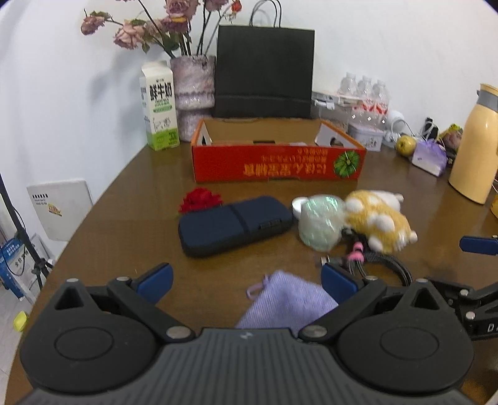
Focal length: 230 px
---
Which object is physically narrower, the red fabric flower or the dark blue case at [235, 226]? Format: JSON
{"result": "red fabric flower"}
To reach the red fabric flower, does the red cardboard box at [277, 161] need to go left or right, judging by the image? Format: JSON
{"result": "left"}
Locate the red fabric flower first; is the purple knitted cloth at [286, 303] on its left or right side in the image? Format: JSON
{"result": "right"}
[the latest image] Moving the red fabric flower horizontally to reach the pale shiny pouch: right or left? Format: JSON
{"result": "right"}
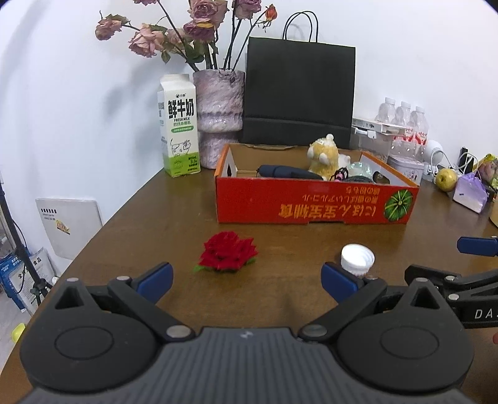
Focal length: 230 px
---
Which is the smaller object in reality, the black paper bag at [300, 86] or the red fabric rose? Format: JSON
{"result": "red fabric rose"}
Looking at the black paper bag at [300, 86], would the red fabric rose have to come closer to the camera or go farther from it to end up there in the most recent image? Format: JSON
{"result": "farther"}
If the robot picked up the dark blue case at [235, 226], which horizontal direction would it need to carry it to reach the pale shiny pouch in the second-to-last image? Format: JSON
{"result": "right"}
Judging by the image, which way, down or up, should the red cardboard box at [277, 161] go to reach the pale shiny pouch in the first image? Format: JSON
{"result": "down"}
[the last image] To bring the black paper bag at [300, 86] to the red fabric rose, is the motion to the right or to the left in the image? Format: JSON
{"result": "left"}
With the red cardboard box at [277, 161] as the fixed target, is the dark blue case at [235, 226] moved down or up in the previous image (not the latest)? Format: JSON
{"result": "up"}
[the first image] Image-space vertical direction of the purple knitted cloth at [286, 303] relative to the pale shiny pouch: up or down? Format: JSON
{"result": "down"}
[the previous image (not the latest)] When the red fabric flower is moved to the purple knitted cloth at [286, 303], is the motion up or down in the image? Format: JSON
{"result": "down"}
